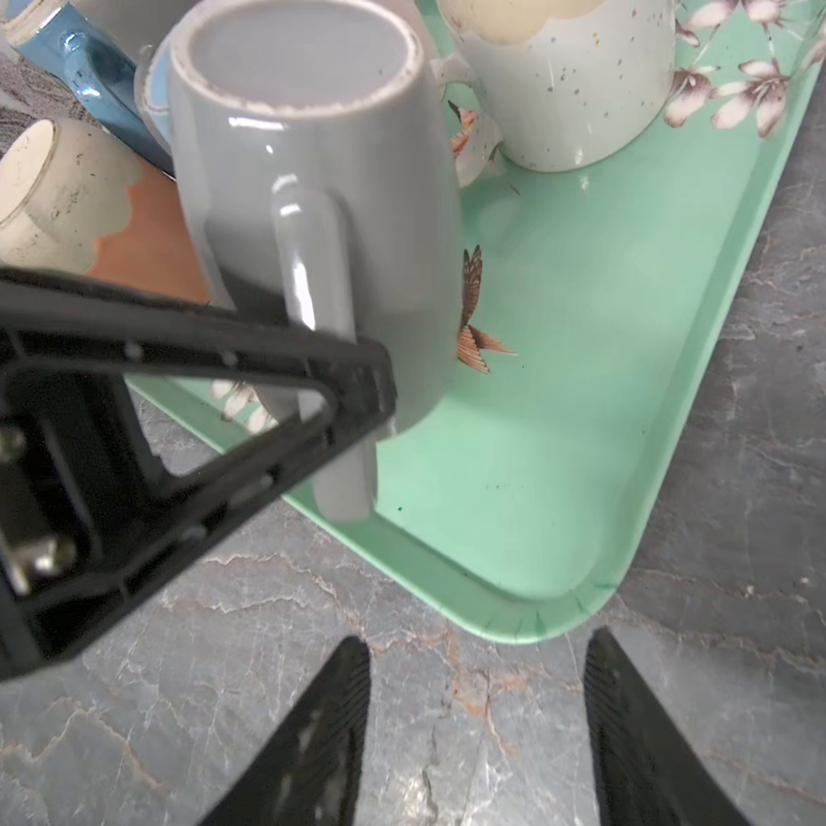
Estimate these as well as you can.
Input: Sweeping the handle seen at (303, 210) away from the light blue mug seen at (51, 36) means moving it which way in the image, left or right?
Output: right
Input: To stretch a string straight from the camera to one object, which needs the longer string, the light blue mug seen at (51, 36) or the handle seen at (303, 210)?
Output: the light blue mug
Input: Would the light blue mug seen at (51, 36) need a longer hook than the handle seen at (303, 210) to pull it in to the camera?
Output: yes
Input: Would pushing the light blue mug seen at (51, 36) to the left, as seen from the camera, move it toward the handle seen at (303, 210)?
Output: no
